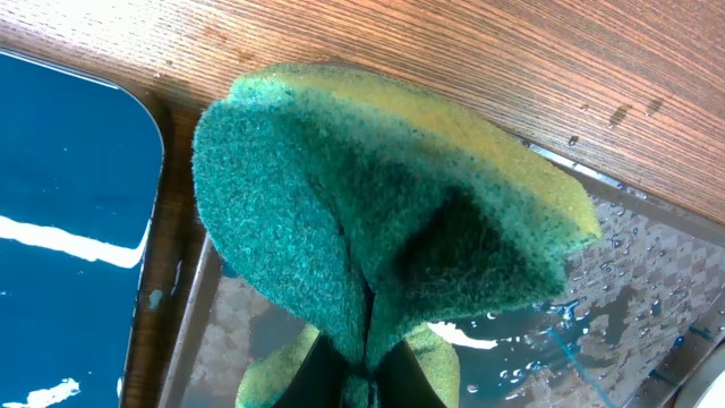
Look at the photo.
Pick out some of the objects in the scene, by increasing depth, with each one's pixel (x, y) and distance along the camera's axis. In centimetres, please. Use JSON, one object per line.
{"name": "blue tray", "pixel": [82, 158], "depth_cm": 17.6}
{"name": "gray plastic tray", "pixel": [642, 305], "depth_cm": 28.8}

